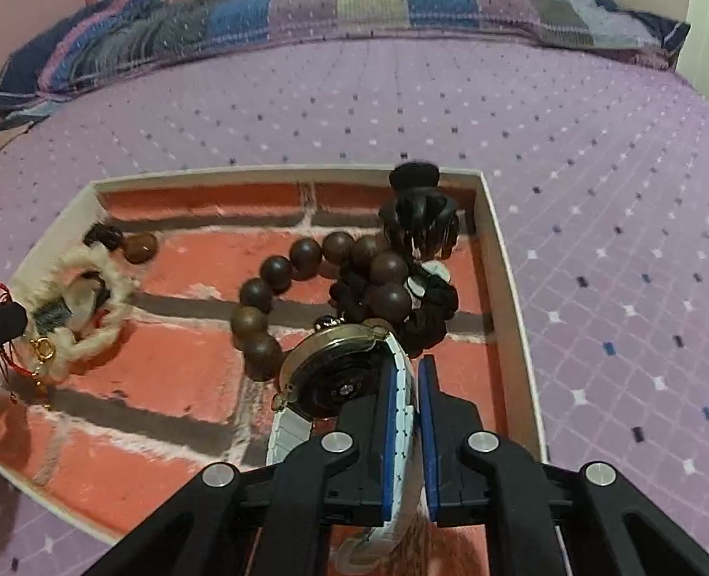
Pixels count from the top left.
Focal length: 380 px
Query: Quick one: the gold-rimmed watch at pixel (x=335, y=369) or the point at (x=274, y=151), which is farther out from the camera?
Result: the point at (x=274, y=151)
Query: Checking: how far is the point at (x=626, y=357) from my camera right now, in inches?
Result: about 6.5 in
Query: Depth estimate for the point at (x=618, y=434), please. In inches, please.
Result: about 5.4 in
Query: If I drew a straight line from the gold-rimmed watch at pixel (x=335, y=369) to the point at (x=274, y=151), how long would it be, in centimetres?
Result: about 27.7 cm
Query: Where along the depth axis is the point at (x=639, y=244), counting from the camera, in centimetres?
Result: about 22.2 cm
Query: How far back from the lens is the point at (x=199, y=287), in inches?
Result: about 8.8 in
